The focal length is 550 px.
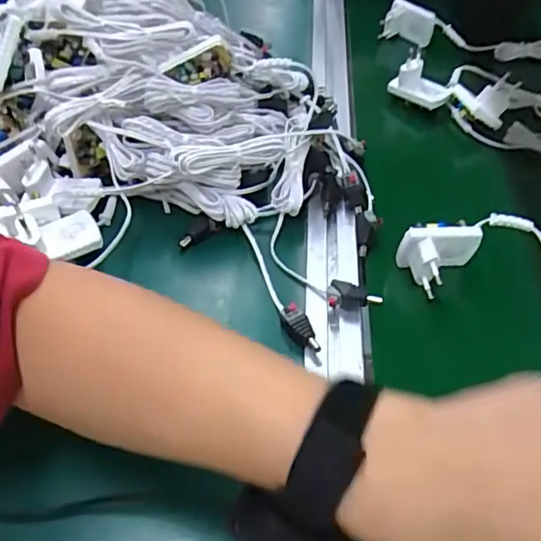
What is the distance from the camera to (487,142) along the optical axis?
0.578 metres

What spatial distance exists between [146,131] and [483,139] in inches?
13.69

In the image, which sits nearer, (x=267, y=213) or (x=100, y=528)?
(x=100, y=528)

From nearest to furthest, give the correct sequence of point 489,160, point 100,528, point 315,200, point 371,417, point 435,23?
1. point 371,417
2. point 100,528
3. point 315,200
4. point 489,160
5. point 435,23

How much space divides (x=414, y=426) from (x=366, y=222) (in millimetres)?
251

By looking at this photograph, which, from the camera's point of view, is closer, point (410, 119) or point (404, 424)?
point (404, 424)

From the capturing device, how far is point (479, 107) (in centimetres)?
55.9

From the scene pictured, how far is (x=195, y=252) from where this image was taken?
1.444ft

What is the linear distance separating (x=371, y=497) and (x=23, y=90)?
15.62 inches

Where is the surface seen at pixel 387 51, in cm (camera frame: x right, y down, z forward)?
(15.5, -28.8, 74.6)

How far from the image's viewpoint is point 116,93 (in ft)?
1.424

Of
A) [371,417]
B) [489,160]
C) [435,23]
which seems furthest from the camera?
[435,23]

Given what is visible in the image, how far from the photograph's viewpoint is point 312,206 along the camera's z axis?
0.484 metres

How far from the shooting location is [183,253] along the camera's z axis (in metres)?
0.438

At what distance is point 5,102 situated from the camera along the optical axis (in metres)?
0.453

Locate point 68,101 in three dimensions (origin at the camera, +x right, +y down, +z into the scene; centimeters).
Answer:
(-15.8, -13.1, 43.4)

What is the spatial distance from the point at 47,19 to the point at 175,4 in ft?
0.356

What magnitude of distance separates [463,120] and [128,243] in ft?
1.199

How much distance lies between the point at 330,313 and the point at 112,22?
30.9cm

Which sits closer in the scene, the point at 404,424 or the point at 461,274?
the point at 404,424

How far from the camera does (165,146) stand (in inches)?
16.87

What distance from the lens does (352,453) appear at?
0.214 m

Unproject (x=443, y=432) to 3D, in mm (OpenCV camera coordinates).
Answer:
(68, 64, 218)
